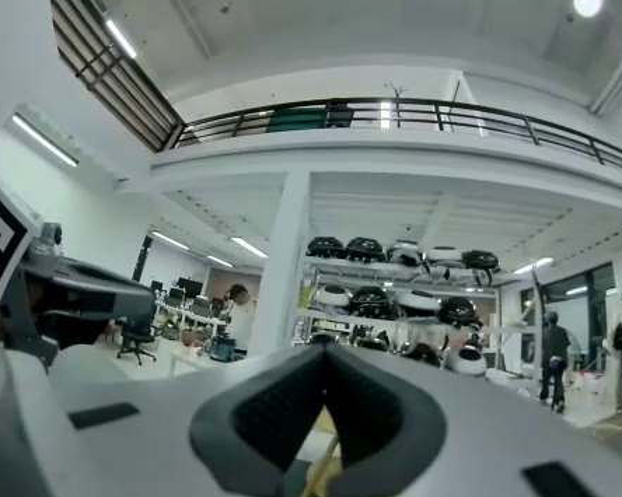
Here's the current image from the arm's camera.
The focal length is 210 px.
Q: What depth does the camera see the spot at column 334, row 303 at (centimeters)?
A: 157.1cm from the camera.
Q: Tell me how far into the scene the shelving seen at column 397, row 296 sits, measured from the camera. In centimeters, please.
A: Looks like 158.4cm.
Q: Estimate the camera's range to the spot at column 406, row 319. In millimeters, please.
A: Close to 1375mm.
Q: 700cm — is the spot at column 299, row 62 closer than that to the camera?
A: Yes.
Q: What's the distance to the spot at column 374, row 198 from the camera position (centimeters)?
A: Depth: 256.2cm.
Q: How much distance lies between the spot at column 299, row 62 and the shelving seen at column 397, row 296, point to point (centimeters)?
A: About 390.8cm apart.
